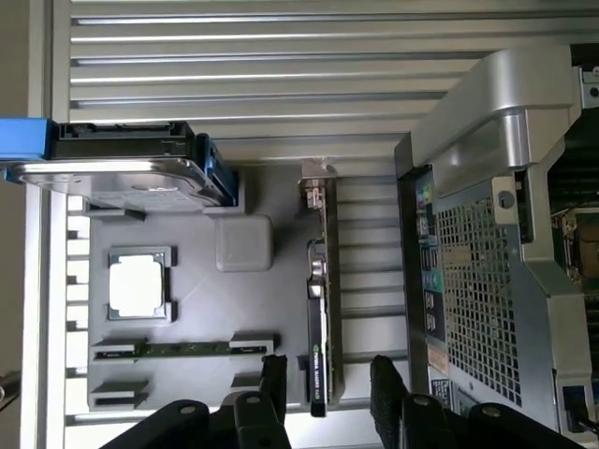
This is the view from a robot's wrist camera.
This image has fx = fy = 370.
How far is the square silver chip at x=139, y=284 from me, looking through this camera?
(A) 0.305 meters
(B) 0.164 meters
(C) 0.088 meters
(A)
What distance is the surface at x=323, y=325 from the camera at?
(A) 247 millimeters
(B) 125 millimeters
(A)
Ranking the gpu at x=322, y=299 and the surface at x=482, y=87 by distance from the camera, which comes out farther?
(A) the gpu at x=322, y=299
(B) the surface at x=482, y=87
(A)
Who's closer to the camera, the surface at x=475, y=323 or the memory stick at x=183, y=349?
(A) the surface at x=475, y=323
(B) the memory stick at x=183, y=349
(A)
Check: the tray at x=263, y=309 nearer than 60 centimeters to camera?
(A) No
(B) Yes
(B)
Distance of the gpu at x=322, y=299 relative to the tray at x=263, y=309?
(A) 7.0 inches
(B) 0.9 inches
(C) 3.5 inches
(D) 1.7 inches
(C)
